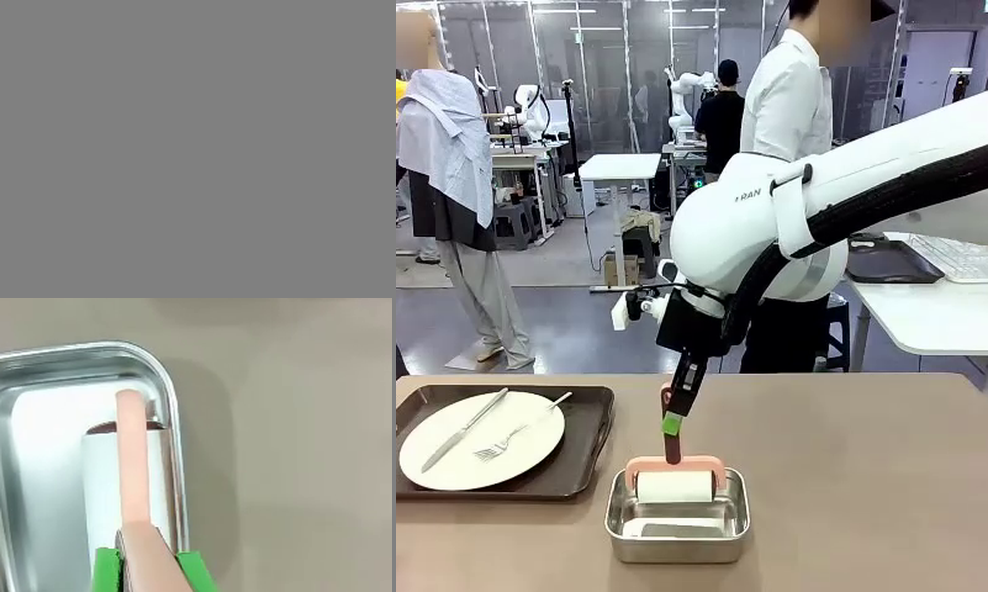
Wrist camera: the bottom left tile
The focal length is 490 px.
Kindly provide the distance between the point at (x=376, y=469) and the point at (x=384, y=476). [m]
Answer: 0.007 m
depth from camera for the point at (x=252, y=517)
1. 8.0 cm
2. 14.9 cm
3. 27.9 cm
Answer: 3.
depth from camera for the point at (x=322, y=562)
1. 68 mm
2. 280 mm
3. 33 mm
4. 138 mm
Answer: 2.
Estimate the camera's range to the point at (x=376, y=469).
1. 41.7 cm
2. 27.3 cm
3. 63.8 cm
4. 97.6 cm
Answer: 2.
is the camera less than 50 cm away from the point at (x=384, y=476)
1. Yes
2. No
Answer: 1.
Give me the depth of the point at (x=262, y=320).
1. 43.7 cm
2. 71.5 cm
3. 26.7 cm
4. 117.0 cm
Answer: 3.
